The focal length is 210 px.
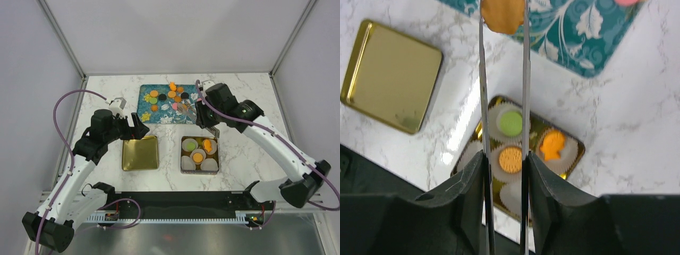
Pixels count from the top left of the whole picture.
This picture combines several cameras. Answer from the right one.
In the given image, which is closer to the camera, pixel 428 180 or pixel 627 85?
pixel 627 85

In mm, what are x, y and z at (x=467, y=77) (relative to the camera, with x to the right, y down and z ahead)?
(-78, -94, 385)

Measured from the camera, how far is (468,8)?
0.366 m

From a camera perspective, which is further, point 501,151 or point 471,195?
point 501,151

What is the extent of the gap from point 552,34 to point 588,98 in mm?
125

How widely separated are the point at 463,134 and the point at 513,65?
161 millimetres

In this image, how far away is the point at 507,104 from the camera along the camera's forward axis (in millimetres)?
347

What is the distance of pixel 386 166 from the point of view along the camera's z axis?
43.2cm

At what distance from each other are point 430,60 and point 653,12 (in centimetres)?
38.7

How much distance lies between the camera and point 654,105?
34.9 centimetres

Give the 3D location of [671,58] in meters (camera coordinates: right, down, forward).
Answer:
(0.266, -0.113, 0.336)

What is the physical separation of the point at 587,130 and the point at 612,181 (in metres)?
0.104

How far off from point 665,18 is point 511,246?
19.26 inches

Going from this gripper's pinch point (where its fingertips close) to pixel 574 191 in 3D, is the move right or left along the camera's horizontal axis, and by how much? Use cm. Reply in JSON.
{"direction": "right", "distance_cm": 2.7}

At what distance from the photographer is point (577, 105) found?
0.365 metres

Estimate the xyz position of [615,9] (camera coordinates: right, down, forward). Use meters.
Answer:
(0.173, -0.192, 0.334)

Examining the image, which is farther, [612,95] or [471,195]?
[612,95]

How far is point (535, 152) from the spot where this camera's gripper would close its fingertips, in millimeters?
213

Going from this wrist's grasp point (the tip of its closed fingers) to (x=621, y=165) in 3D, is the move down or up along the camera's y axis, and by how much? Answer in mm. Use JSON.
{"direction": "down", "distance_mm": 47}

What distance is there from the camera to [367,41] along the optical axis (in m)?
0.399

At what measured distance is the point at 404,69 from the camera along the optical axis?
39.6 cm

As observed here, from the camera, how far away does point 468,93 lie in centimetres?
38.9

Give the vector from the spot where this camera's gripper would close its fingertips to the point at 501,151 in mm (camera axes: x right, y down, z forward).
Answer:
(-12, 21, 215)

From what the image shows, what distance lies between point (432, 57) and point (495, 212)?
12.67 inches

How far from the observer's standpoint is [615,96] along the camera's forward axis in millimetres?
355

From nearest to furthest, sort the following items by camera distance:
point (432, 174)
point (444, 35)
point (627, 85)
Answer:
point (627, 85)
point (444, 35)
point (432, 174)

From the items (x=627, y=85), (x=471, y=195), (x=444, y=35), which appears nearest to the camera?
(x=471, y=195)
